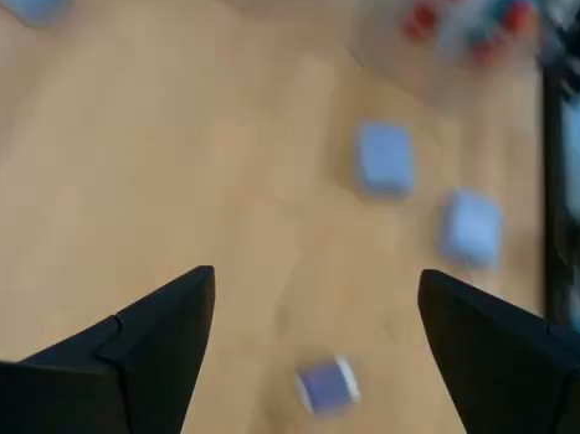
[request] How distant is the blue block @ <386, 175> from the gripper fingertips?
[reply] I'd put it at 251 millimeters.
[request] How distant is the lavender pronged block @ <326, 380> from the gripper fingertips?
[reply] I'd put it at 187 millimeters.
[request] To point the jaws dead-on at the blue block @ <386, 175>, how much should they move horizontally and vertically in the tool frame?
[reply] The gripper should go 81 millimeters right and 30 millimeters down.
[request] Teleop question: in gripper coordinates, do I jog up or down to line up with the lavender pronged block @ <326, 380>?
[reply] Go down.
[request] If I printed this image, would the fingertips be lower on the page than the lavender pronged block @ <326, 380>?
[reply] No.
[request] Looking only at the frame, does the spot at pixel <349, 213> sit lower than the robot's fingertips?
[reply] No.
